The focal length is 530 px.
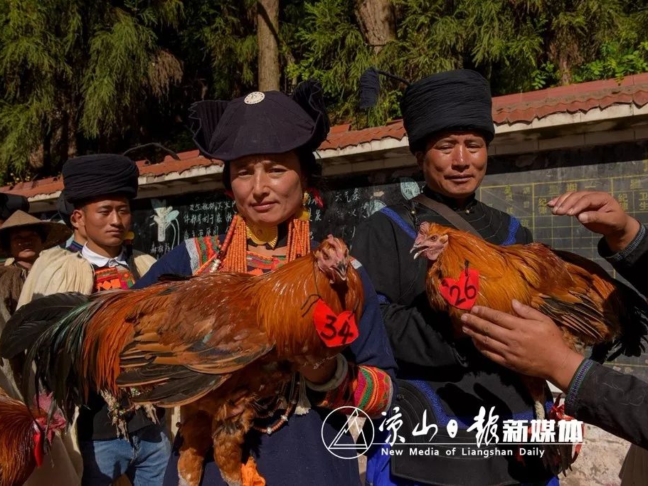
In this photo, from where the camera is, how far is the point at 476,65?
35.1ft

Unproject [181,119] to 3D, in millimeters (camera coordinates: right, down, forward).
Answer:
(-4242, -3656, 15898)

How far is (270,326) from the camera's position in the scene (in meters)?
1.58

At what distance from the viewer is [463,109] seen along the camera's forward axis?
7.13 feet

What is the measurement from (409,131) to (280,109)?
2.36ft

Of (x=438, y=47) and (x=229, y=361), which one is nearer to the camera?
(x=229, y=361)

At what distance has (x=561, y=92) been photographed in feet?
21.1

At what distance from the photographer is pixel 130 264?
357 centimetres

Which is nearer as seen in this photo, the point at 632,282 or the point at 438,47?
the point at 632,282

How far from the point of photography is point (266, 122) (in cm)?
182

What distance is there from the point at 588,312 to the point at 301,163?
1.25m

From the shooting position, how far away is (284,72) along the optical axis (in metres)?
14.1

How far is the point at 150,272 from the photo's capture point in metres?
2.04

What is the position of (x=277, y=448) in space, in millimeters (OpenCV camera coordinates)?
(-152, 668, 1734)

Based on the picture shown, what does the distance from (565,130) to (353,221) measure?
2780 mm

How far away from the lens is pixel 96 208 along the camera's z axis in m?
3.16

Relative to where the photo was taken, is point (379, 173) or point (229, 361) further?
point (379, 173)

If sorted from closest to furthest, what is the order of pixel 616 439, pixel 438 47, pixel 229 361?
pixel 229 361 < pixel 616 439 < pixel 438 47

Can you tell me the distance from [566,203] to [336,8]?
11299 mm

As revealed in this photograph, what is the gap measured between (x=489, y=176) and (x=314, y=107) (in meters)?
4.36

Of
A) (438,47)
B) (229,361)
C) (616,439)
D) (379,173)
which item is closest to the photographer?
(229,361)

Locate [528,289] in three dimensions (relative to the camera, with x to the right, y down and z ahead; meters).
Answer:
(0.79, 0.18, 2.03)

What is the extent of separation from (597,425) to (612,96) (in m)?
4.47
